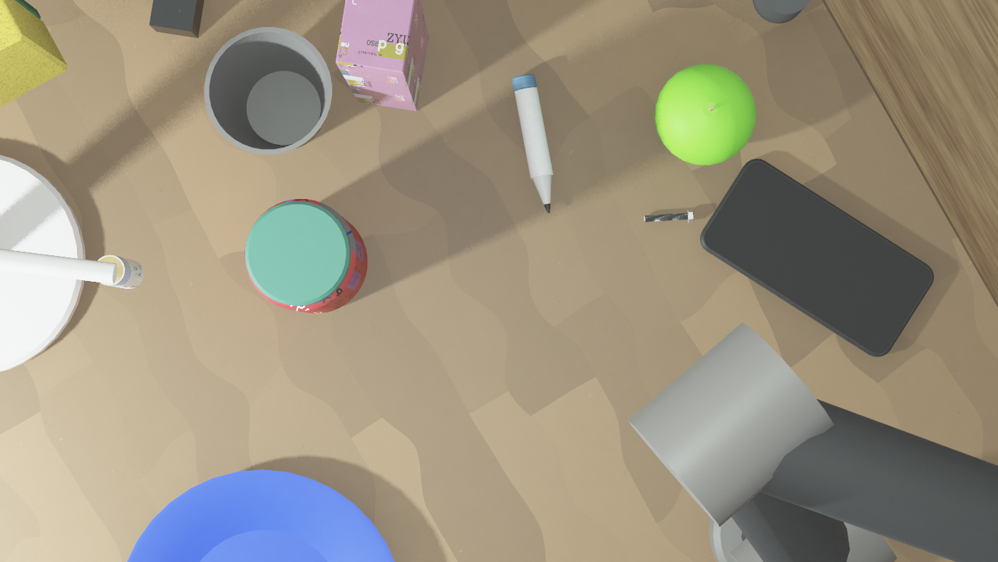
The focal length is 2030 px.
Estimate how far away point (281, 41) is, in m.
1.23
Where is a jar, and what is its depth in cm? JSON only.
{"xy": [305, 257], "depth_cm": 117.4}
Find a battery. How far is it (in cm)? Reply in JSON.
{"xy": [125, 272], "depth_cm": 93.5}
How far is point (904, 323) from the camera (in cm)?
129.1
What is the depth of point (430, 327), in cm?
129.9
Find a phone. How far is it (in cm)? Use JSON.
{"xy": [817, 257], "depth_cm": 129.2}
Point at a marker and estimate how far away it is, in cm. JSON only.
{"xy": [534, 135], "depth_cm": 128.8}
